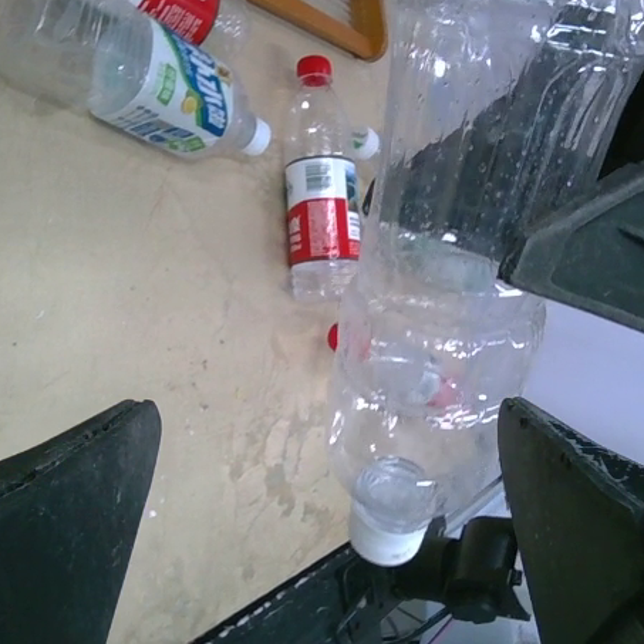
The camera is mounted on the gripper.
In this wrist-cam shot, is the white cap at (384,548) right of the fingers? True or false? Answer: True.
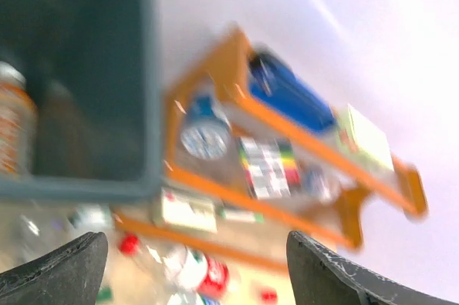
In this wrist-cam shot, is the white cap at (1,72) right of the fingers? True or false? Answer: False.
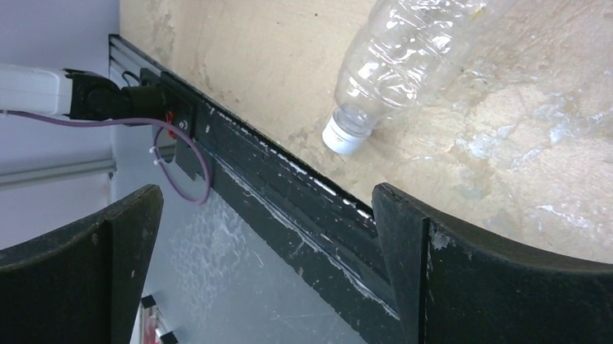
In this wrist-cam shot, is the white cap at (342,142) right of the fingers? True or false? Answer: True.
